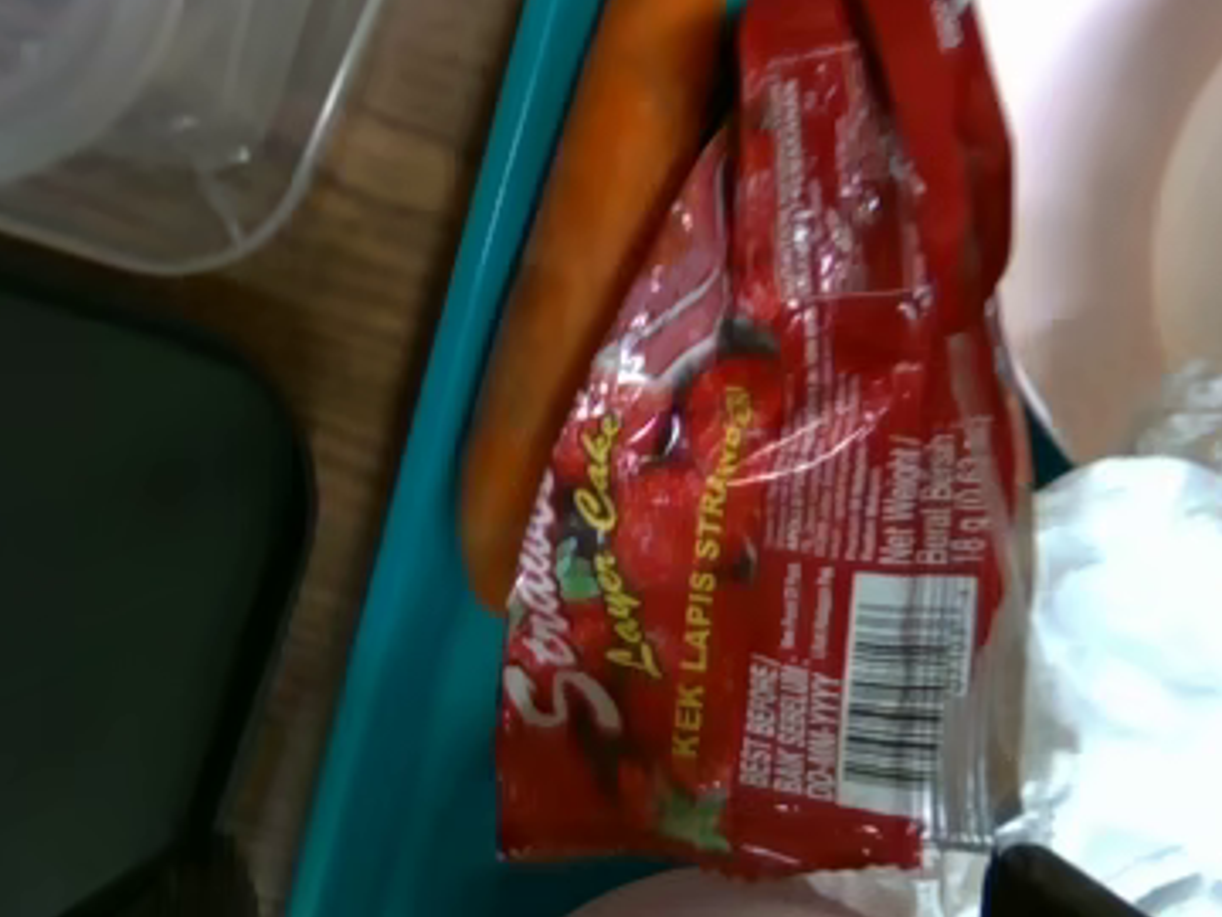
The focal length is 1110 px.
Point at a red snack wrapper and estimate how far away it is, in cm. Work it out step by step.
Position in the image: (765, 636)
Opposite edges: (582, 397), (994, 438)
Size in the image = sqrt((994 - 582)**2 + (438 - 397)**2) = 414 px
Physical size ~ 5.8 cm
Depth = focal length * physical size / size in the image = 1110 * 5.8 / 414 = 15.6 cm
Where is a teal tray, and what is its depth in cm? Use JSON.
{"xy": [409, 915], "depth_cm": 20.1}
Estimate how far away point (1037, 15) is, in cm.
17.7
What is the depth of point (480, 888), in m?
0.20
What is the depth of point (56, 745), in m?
0.19
